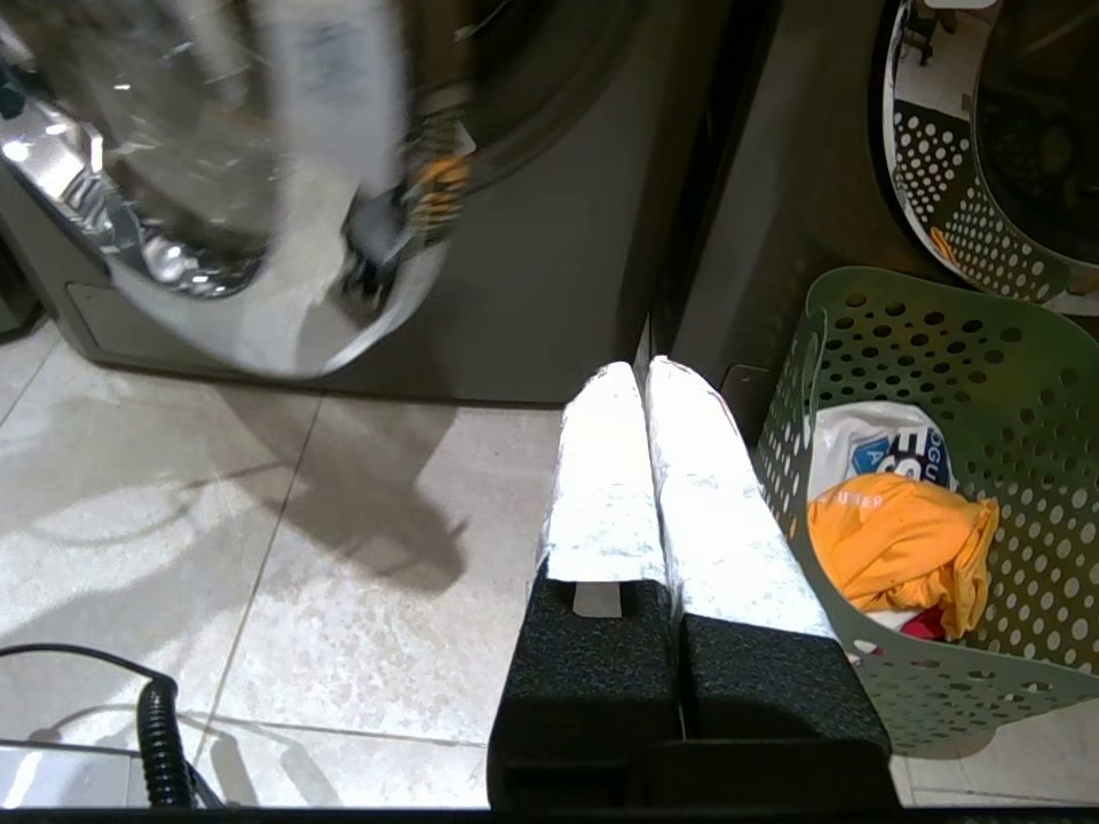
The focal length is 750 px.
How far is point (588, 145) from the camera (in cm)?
65.2
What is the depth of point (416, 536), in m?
0.814
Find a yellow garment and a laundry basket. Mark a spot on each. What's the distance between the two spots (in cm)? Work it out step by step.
Yellow garment: at (901, 533), depth ≈ 71.2 cm
Laundry basket: at (962, 353), depth ≈ 75.4 cm
Offset in the image plane ≈ 19.5 cm
Depth offset = 75.4 − 71.2 = 4.2 cm
Distance = √(offset in the image plane² + depth offset²) = √(19.5² + 4.2²) = 19.9 cm
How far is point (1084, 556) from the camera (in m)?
0.647
